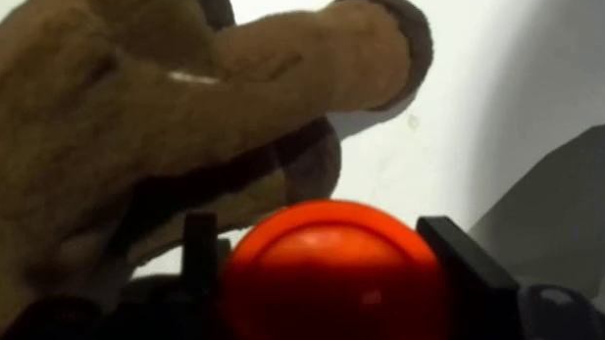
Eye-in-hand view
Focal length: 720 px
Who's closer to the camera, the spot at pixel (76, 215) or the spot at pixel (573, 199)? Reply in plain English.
Looking at the spot at pixel (76, 215) and the spot at pixel (573, 199), what sits nearer the lens is the spot at pixel (76, 215).
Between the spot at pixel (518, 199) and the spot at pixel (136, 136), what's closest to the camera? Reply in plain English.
When the spot at pixel (518, 199) and the spot at pixel (136, 136) are compared by distance to the camera, the closer is the spot at pixel (136, 136).
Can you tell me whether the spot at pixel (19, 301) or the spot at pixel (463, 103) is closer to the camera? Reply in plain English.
When the spot at pixel (19, 301) and the spot at pixel (463, 103) are compared by distance to the camera, the closer is the spot at pixel (19, 301).
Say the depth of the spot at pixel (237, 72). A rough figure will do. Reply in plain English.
Measured from the camera, the spot at pixel (237, 72) is 5 in away.
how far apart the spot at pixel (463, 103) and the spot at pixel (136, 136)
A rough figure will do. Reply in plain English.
A straight line from the spot at pixel (463, 103) to the spot at pixel (136, 136) would be 5 in long.
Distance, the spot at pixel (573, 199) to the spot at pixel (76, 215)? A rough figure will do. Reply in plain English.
Measured in 3D, the distance from the spot at pixel (573, 199) to the spot at pixel (76, 215) is 6 in.
